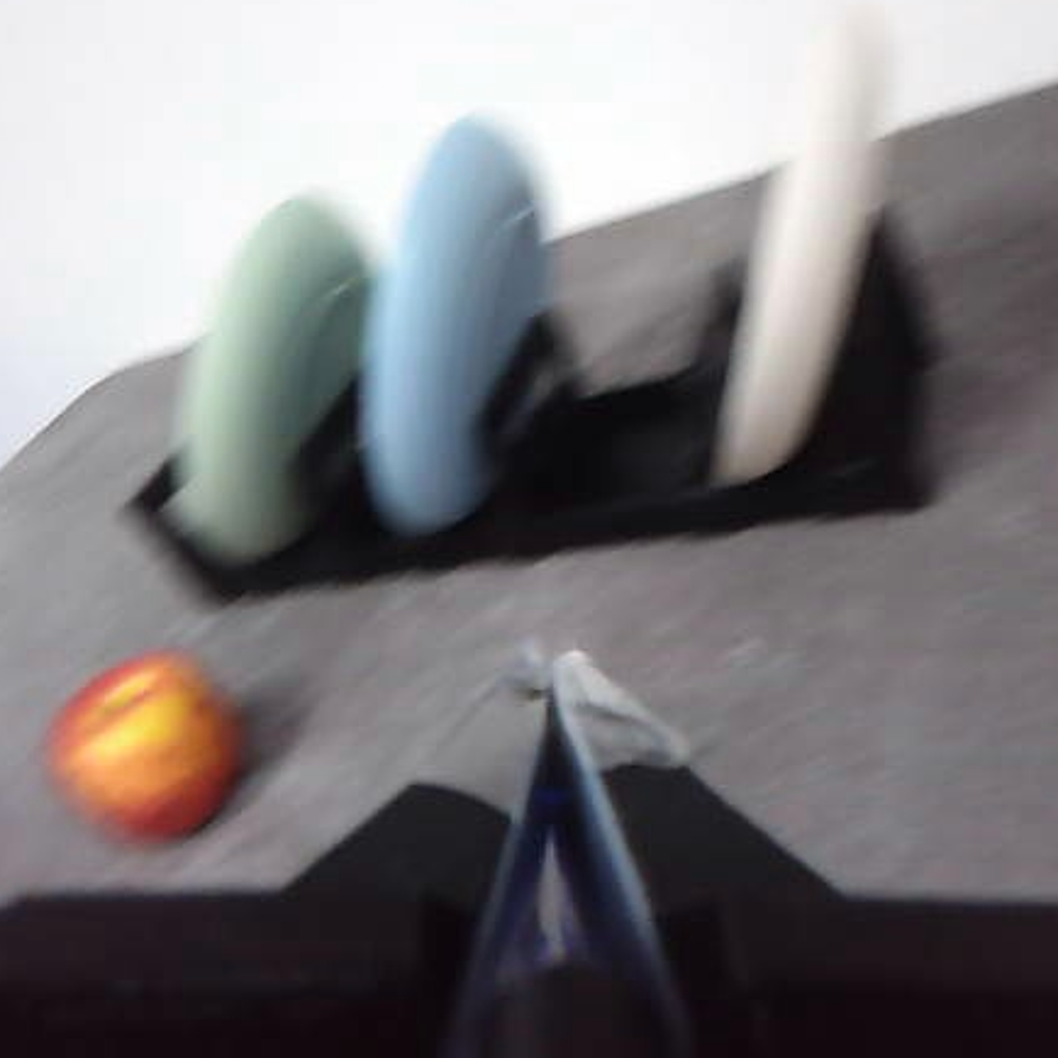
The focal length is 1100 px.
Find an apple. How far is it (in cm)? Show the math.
Pixel: (147, 739)
Edges: (87, 686), (213, 811)
Size in pixels = √((213 - 87)² + (811 - 686)²) = 177 px
Actual size ≈ 7.6 cm
Depth = focal length · actual size / size in pixels = 1100 · 7.6 / 177 = 47.2 cm
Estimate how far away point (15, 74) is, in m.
0.904
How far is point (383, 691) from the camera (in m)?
0.491
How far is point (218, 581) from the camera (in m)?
0.610
